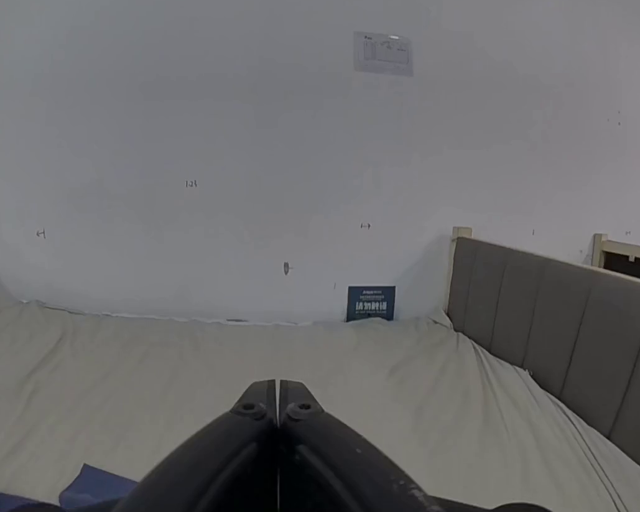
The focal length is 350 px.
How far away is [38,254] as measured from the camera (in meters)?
1.100

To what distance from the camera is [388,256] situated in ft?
4.141

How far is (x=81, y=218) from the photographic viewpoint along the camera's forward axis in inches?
43.45

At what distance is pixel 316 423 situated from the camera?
8.4 cm

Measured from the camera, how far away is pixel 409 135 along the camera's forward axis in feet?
3.949

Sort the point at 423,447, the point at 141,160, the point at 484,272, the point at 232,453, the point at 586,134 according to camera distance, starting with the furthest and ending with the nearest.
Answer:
the point at 586,134 > the point at 141,160 > the point at 484,272 > the point at 423,447 > the point at 232,453

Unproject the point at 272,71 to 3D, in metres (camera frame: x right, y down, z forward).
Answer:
(-0.157, -0.638, 1.109)

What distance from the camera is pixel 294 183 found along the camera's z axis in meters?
1.182

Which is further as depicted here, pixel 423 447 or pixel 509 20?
pixel 509 20

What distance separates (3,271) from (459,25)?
7.095 ft

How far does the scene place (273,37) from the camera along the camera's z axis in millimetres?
1087

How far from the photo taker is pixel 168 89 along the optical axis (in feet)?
3.514

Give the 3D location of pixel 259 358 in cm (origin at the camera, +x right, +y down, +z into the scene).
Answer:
(-15.2, 26.8, 88.4)

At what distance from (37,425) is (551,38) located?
2180 millimetres

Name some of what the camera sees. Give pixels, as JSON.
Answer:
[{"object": "grey padded headboard", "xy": [623, 371]}]

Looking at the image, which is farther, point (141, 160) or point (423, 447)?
point (141, 160)

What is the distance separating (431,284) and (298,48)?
0.992m

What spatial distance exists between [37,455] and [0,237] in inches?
46.76
